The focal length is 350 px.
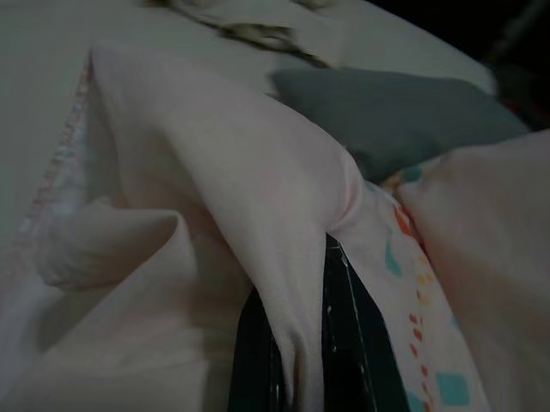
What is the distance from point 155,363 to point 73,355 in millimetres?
24

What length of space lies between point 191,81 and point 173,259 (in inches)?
2.57

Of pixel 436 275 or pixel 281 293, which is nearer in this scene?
pixel 281 293

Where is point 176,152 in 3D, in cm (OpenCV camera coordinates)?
(-2.8, -1.5, 9.7)

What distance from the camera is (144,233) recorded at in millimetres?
114

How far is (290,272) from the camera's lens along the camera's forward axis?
71 millimetres

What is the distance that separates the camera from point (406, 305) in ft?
0.472

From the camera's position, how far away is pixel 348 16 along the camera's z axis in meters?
0.898

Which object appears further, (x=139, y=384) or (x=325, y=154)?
(x=325, y=154)

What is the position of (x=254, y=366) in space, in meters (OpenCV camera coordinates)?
(-0.004, 0.029, 0.063)

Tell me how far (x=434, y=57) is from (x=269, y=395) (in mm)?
1010

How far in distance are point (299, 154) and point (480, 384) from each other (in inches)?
5.17

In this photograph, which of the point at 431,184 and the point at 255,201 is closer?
the point at 255,201

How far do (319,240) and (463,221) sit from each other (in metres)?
0.178

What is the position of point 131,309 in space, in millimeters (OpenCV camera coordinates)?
(-41, 29, 97)

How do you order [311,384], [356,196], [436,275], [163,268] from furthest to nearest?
[436,275] → [356,196] → [163,268] → [311,384]

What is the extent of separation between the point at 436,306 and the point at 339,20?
88.4cm

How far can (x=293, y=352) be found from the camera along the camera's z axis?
0.066m

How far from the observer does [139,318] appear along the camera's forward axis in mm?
96

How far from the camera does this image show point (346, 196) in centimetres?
13.5

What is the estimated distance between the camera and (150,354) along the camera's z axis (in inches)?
3.61

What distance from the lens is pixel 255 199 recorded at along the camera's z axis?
7.8 cm

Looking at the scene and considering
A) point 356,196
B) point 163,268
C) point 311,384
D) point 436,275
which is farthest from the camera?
point 436,275
